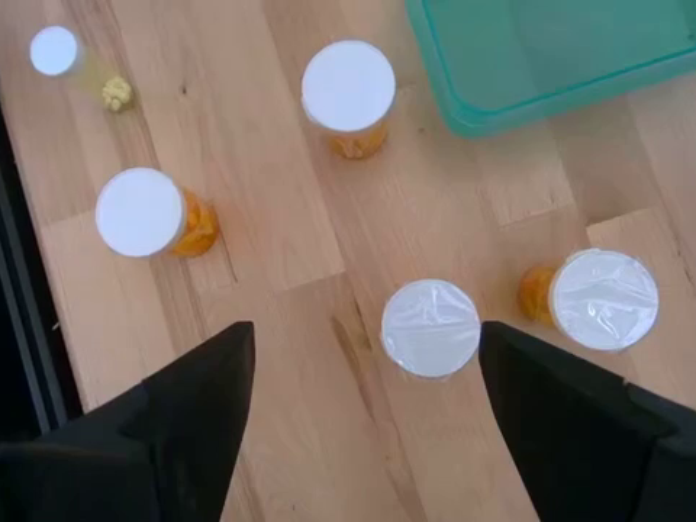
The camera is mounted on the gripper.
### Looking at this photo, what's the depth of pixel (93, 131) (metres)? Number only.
0.298

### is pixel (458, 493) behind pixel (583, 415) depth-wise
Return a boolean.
true

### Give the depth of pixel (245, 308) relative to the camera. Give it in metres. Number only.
0.284

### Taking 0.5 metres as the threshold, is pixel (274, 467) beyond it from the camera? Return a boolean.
false

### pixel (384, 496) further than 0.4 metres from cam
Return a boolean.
false

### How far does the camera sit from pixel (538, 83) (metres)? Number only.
0.280

